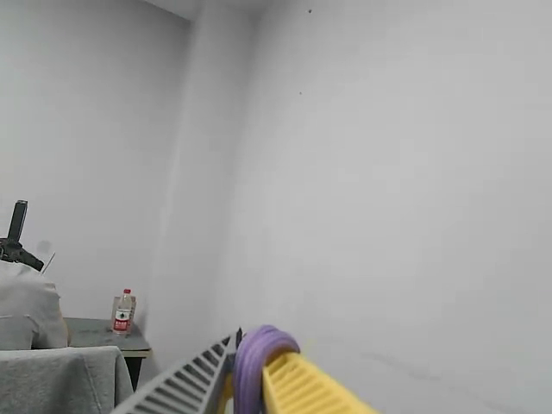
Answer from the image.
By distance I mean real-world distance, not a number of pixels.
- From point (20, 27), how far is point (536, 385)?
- Approx. 2.49 meters
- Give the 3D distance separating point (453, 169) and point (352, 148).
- Approx. 0.38 meters
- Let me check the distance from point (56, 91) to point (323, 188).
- Approx. 1.52 meters
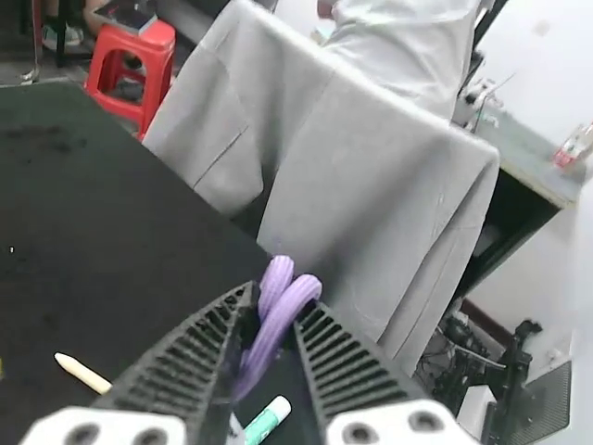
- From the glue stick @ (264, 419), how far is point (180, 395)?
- Approx. 0.38 meters
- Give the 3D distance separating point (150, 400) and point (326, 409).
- Approx. 0.04 meters
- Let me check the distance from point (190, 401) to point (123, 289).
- Approx. 0.43 meters
